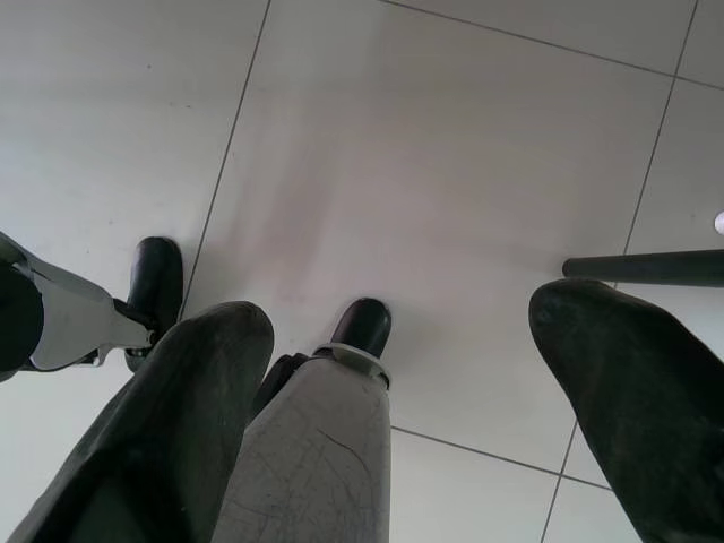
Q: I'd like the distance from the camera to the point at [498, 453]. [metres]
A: 0.61 metres.
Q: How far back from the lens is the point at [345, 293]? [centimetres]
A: 62 centimetres.
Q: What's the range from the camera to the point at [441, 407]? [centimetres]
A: 62 centimetres.
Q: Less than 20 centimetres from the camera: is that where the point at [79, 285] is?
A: No.
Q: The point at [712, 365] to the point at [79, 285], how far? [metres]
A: 0.45 metres.
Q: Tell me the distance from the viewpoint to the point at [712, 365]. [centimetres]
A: 6 centimetres.
